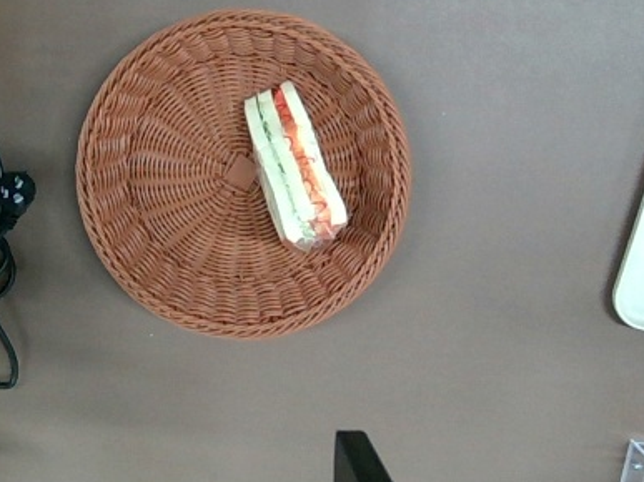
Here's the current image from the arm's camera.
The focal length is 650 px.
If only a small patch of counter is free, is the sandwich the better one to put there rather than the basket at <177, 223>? yes
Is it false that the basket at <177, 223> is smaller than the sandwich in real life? yes
